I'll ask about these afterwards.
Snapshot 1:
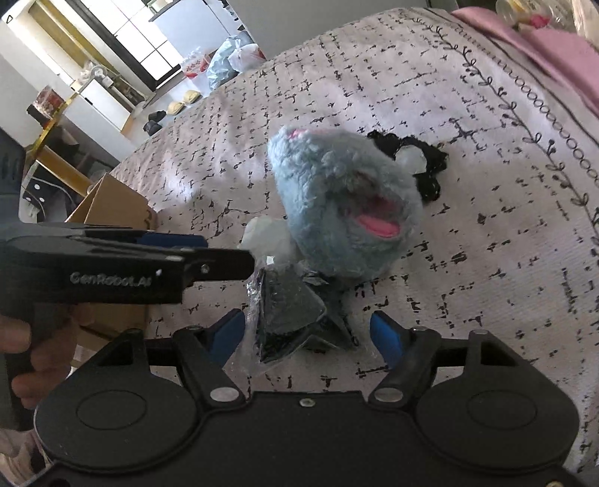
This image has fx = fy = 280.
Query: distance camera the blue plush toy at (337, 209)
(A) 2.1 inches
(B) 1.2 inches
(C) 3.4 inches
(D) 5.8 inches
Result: (D) 5.8 inches
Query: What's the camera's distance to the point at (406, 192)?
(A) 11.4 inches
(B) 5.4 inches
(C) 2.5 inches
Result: (B) 5.4 inches
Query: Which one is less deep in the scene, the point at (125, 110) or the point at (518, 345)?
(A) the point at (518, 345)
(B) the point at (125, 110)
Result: (A) the point at (518, 345)
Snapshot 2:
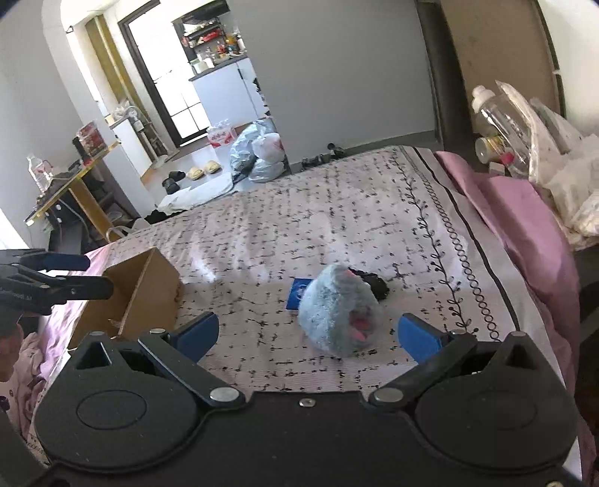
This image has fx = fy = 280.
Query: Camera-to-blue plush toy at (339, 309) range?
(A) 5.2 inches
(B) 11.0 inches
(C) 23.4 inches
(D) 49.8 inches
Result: (B) 11.0 inches
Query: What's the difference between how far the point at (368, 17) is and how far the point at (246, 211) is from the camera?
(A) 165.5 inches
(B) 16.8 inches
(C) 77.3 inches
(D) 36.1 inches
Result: (B) 16.8 inches
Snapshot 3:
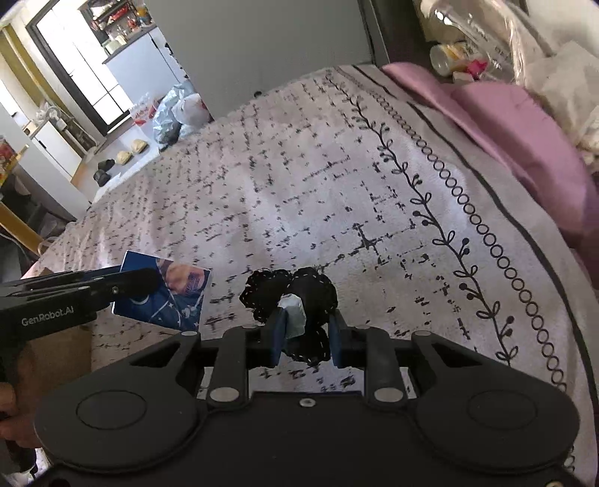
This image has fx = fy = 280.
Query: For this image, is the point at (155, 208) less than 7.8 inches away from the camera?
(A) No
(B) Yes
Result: (A) No
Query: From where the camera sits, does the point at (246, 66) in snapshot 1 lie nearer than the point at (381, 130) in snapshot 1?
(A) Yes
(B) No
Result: (B) No
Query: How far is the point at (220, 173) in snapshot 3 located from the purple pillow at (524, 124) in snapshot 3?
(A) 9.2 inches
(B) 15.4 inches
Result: (B) 15.4 inches
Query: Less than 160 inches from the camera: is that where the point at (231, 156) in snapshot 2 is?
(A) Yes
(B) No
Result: (A) Yes
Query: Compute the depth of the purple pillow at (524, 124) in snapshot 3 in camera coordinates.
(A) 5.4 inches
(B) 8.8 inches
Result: (B) 8.8 inches
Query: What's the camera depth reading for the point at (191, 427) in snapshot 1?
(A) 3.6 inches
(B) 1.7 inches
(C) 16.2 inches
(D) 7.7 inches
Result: (B) 1.7 inches
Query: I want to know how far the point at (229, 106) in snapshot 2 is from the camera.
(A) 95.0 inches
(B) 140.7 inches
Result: (A) 95.0 inches
